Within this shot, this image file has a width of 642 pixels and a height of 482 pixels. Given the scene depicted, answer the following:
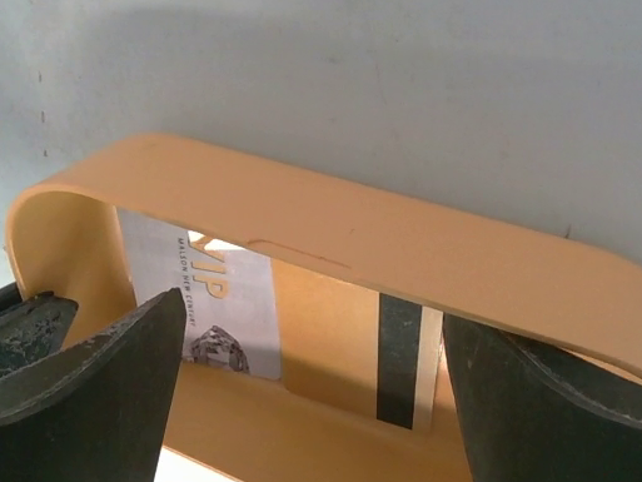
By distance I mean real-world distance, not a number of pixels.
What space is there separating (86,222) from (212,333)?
58 millimetres

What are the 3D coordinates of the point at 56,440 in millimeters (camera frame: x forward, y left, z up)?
(75, 37, -28)

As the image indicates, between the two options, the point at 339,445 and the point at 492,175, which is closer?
the point at 492,175

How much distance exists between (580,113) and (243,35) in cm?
8.3

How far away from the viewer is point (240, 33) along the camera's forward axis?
0.138 metres

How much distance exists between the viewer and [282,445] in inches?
7.25

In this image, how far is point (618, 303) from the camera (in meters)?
0.113

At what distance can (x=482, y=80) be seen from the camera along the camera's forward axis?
0.397 ft

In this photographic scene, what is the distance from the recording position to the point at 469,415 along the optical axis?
12.2 cm

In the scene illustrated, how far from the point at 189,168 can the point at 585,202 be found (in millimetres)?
101

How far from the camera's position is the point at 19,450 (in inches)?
2.57

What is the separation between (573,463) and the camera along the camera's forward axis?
0.245 ft

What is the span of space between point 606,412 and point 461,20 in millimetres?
84

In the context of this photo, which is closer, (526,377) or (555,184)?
(526,377)

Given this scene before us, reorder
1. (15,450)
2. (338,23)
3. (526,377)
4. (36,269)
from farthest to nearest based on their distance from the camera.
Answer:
(36,269) > (338,23) > (526,377) > (15,450)

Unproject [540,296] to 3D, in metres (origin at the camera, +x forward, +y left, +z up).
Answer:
(0.113, -0.046, -0.011)

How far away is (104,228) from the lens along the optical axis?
182 millimetres

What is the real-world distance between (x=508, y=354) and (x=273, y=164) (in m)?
0.083

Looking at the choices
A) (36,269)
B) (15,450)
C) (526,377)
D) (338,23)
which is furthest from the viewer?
(36,269)

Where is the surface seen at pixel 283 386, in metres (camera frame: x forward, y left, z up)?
(0.197, 0.014, -0.053)

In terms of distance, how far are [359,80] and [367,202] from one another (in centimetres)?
3.0

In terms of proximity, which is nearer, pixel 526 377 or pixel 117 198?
pixel 526 377

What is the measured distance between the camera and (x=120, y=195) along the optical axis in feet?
0.439
